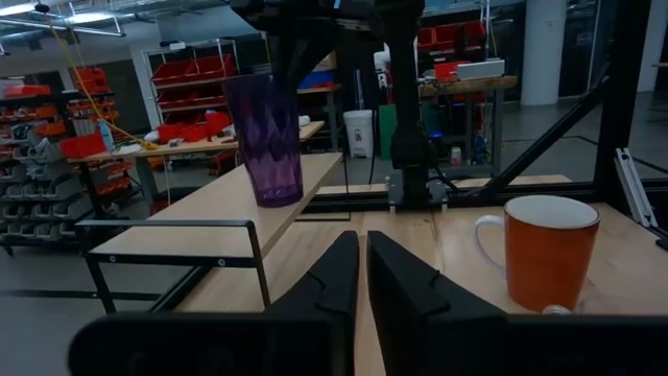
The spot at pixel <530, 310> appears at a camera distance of 0.41 metres.
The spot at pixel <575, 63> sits 4.34 metres from the camera.
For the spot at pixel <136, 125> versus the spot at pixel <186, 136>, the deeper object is the spot at pixel <136, 125>.
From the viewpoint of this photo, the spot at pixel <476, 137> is 3.36 metres away.
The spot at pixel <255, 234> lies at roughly 0.30 metres from the camera.
